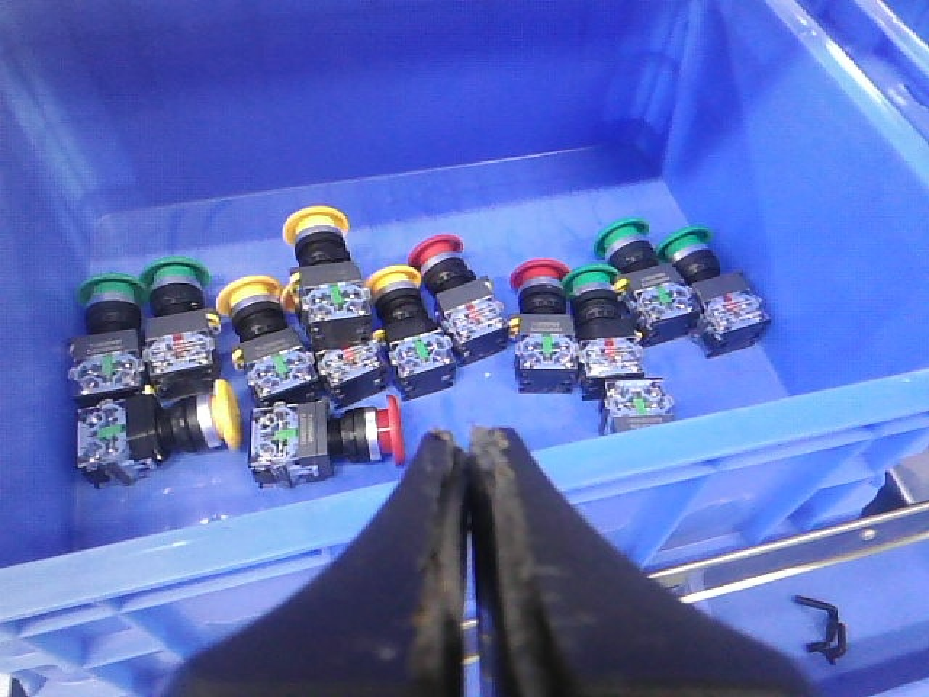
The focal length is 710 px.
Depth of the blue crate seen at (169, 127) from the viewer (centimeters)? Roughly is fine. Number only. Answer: 44
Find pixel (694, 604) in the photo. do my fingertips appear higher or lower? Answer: higher
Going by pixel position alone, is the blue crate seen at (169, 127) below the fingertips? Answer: no
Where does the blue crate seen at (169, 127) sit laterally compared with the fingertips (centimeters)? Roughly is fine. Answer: left: 17
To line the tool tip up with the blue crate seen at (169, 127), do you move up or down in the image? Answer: up
